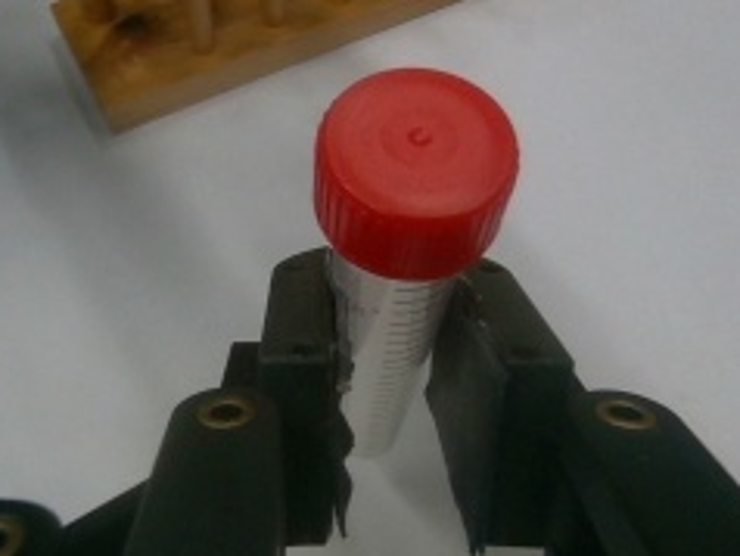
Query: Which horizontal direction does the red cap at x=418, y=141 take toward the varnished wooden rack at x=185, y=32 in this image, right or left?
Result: left
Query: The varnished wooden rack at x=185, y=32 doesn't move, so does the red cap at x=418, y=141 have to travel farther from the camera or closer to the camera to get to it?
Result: farther
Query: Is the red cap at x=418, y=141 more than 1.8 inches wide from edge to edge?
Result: No.
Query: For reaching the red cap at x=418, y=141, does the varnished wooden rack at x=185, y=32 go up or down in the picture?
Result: down
